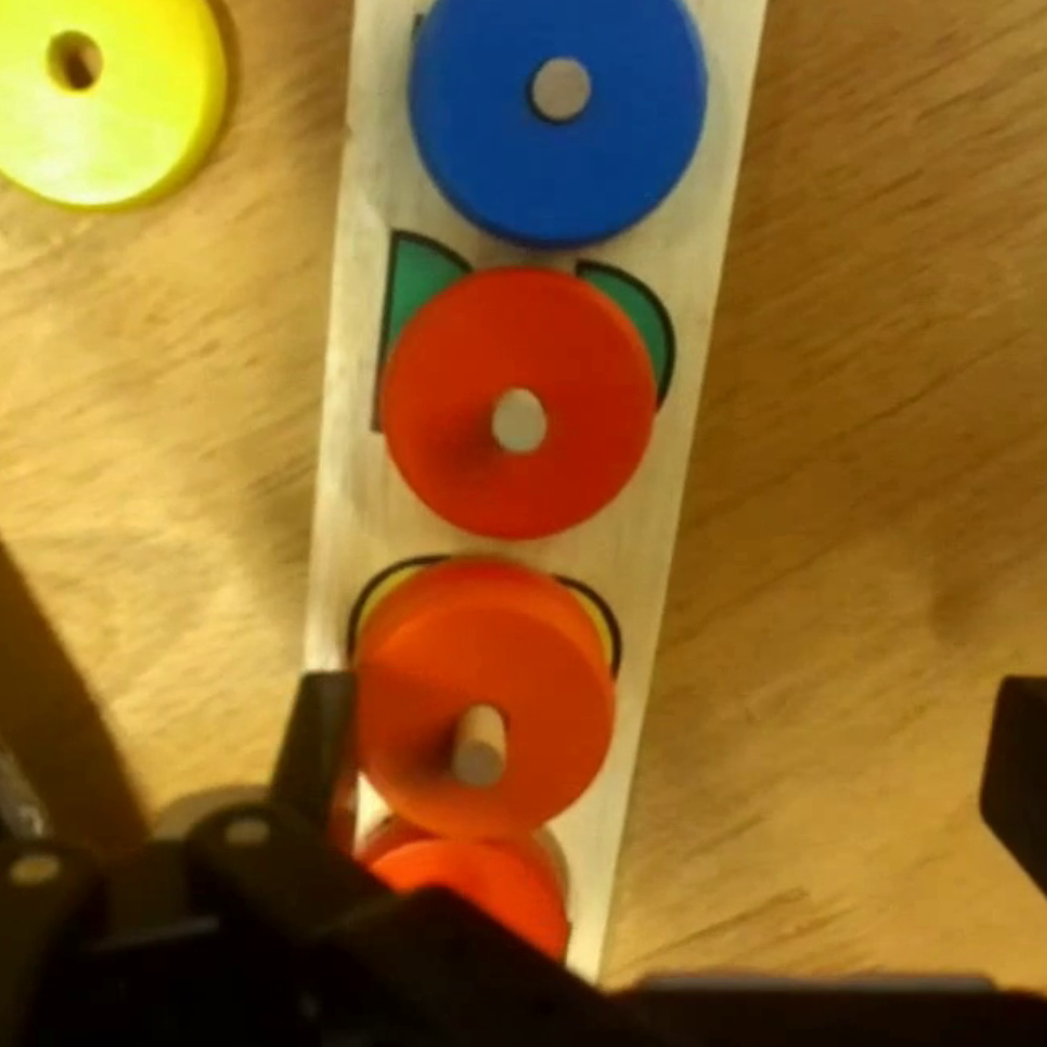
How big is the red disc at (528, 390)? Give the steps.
True size: about 3.7 cm
Opposite edges: (421, 498), (615, 305)
Apparent size = sqrt((615 - 421)^2 + (498 - 305)^2) = 274 px
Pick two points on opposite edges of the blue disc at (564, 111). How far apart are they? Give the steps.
True size: about 3.7 cm
Opposite edges: (409, 111), (704, 111)
Apparent size = 704 - 409 = 295 px
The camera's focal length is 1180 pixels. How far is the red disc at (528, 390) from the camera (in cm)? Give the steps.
Distance = focal length * true size / apparent size = 1180 * 3.7 / 274 = 15.9 cm
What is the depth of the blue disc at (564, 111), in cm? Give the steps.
Distance = focal length * true size / apparent size = 1180 * 3.7 / 295 = 14.8 cm
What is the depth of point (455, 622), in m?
0.160
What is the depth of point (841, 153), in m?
0.173
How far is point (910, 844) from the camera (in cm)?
20.5
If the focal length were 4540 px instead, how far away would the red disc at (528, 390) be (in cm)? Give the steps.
Distance = focal length * true size / apparent size = 4540 * 3.7 / 274 = 61.3 cm
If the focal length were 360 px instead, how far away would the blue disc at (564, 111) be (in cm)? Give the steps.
Distance = focal length * true size / apparent size = 360 * 3.7 / 295 = 4.5 cm
